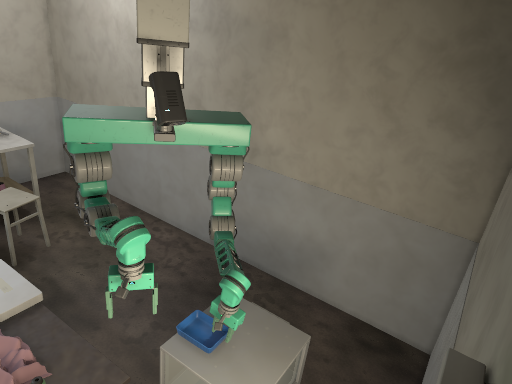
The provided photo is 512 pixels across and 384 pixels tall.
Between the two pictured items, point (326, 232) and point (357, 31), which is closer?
point (357, 31)

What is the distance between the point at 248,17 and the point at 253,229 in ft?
5.24

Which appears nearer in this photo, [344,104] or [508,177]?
[508,177]

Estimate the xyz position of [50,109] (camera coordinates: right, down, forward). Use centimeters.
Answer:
(-227.3, -91.3, 413.6)

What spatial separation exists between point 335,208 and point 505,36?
4.423 feet

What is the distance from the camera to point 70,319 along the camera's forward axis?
2.47m

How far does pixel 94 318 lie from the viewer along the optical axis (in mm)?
2501

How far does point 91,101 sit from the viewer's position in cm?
382.8

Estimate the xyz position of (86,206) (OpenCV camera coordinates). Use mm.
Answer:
(-578, 49, 1274)

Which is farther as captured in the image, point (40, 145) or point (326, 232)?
point (40, 145)

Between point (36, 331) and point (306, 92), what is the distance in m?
1.98

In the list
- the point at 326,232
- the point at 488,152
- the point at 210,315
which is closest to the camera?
the point at 210,315

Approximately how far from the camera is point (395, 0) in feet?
6.66

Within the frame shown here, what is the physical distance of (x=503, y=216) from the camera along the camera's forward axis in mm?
1464

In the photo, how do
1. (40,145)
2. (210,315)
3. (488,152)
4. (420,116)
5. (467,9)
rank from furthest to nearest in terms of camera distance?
(40,145) > (420,116) > (488,152) > (467,9) > (210,315)

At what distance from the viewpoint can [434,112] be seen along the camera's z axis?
208.5 cm

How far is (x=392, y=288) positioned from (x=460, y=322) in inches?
40.47

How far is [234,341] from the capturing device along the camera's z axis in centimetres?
133.7

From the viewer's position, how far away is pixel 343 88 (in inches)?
91.80

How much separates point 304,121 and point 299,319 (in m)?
1.41

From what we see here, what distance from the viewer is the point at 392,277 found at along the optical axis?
2.52 m

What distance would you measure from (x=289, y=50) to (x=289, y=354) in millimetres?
1890

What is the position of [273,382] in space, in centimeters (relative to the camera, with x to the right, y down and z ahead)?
(5.6, 61.3, 120.4)
